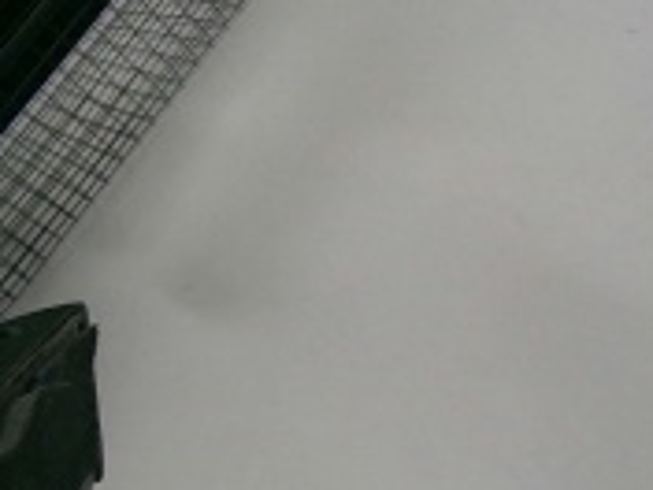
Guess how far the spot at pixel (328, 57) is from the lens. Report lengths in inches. Approximately 14.3 in.
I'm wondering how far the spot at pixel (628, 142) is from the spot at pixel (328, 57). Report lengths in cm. roughly 15.9 cm
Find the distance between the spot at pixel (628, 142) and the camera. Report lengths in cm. It's roughly 24.2 cm from the lens.
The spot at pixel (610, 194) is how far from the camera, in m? It's 0.236 m away.
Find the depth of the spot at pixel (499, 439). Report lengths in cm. Maybe 21.3 cm.
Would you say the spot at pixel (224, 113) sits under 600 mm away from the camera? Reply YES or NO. YES.
